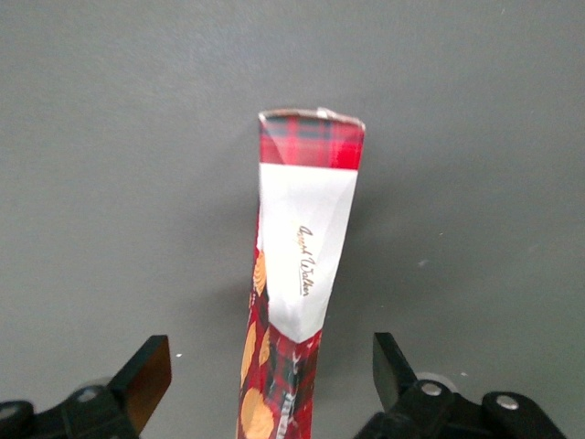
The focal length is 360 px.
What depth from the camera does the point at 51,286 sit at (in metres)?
0.269

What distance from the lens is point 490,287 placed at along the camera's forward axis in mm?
281

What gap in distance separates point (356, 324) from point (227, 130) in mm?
180

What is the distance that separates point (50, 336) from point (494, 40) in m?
0.388

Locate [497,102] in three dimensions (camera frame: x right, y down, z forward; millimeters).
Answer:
(137, -82, 238)

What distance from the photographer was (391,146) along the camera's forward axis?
9.64 inches

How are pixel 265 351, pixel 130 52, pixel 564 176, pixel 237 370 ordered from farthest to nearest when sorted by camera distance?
pixel 237 370, pixel 564 176, pixel 130 52, pixel 265 351

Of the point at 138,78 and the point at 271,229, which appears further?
the point at 138,78

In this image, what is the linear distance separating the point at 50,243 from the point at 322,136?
0.229 metres

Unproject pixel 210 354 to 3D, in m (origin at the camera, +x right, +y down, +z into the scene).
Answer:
(-0.070, 0.107, 0.292)

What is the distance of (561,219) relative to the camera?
26.5cm

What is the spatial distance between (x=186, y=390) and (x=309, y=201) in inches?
9.43

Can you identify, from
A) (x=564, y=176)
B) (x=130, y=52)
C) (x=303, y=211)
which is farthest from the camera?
(x=564, y=176)

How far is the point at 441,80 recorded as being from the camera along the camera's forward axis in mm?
233

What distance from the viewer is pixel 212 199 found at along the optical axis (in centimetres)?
25.2

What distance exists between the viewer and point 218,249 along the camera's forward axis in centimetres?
26.4

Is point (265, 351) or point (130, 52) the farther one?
point (130, 52)

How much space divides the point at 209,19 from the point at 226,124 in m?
0.063

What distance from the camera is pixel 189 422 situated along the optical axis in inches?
12.35

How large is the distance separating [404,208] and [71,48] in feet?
0.798

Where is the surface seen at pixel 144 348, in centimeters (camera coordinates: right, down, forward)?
(-5.6, 4.7, 13.3)

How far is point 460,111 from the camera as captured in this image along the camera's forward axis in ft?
0.784

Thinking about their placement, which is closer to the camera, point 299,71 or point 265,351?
point 265,351
